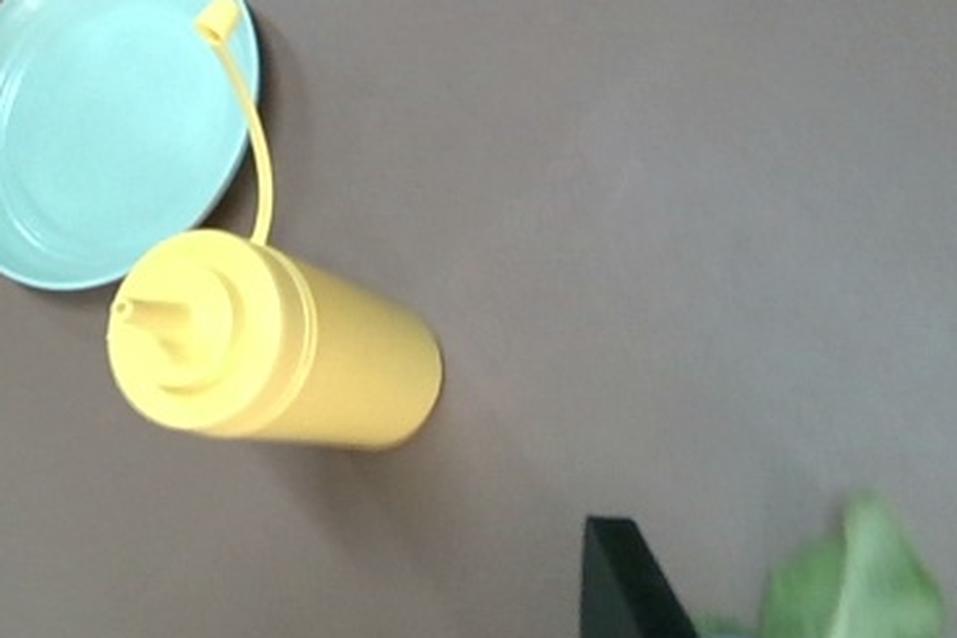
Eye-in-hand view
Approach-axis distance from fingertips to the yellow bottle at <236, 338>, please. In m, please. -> 0.131 m.
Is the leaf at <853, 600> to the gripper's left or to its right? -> Right.
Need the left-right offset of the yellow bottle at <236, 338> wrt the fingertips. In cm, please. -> Left: 2.4 cm.
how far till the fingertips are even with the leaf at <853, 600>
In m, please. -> 0.162 m.
